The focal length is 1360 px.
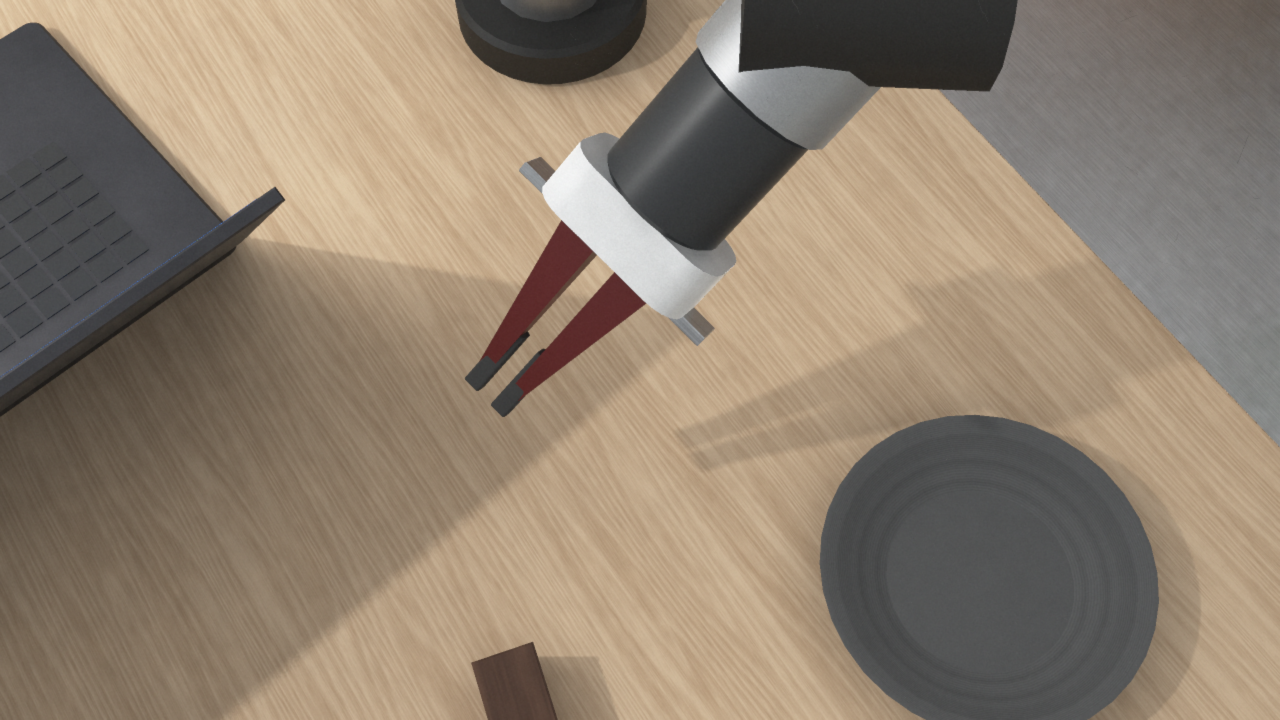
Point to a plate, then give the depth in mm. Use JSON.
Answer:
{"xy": [988, 573], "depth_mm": 760}

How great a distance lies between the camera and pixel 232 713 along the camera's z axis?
73.0 cm

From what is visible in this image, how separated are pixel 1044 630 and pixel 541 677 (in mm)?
277

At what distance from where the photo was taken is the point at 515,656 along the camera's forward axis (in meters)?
0.710

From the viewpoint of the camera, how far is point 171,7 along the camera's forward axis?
94.8cm

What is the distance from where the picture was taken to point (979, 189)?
2.884 ft

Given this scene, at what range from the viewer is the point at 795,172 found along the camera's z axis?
0.885m

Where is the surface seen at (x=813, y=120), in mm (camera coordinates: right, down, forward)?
(75, -103, 584)

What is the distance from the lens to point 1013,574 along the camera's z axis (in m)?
0.759

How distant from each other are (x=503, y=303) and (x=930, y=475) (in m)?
0.278

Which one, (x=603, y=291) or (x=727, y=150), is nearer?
(x=727, y=150)

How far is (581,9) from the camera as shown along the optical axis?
0.898 m

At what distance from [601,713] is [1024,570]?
0.816ft

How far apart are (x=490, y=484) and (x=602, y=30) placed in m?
0.314

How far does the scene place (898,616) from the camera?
749 mm

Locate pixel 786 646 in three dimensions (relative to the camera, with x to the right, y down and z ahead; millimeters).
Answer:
(80, 157, 746)

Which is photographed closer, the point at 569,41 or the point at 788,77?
the point at 788,77

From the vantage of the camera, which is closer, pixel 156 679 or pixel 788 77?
pixel 788 77
